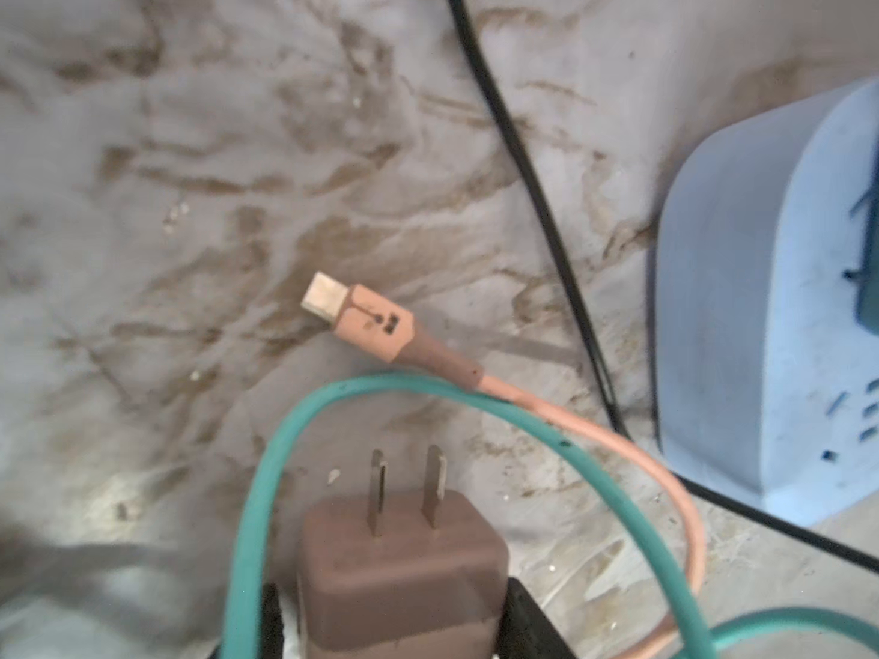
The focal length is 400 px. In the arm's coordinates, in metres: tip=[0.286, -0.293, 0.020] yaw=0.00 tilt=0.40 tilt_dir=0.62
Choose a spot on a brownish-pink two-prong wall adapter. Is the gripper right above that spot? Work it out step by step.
Brownish-pink two-prong wall adapter: at (402, 580)
Spot straight below the gripper: (383, 604)
Error right in the picture ≈ -0.001 m
Error up in the picture ≈ 0.018 m
Picture right, in the arm's axes = (cos(yaw), sin(yaw)) = (cos(0.00), sin(0.00)) = (1.000, 0.000)
Picture up, in the arm's axes = (-sin(yaw), cos(yaw)) = (0.000, 1.000)
Move = error right × picture right + error up × picture up = -0.001 × (1.000, 0.000) + 0.018 × (0.000, 1.000) = (-0.001, 0.018) m
New position = tip + move = (0.286, -0.293) + (-0.001, 0.018) = (0.285, -0.275) m
Length of the move = √((-0.001)² + 0.018²) = 0.018 m
Lined up (within 0.02 m)? 0.018 < 0.02, so yes
